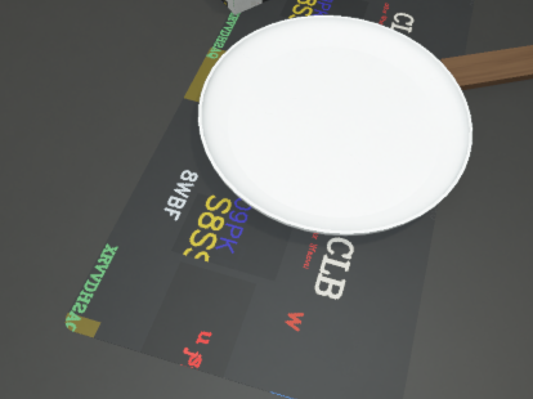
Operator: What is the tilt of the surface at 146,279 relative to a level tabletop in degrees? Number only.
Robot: 0
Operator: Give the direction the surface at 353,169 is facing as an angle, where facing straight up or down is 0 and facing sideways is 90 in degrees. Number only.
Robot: 0
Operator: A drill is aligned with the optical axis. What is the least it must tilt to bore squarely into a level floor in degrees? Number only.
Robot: 30
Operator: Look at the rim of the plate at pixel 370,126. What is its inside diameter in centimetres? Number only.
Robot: 21
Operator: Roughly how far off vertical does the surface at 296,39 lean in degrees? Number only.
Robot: 64
